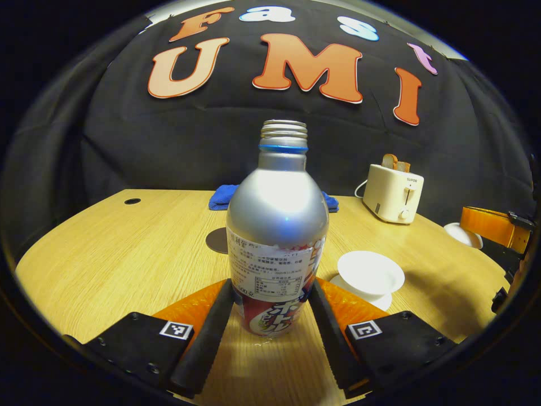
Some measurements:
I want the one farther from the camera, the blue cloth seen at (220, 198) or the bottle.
the blue cloth
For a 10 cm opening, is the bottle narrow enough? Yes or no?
yes
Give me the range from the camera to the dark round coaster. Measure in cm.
27.8 cm
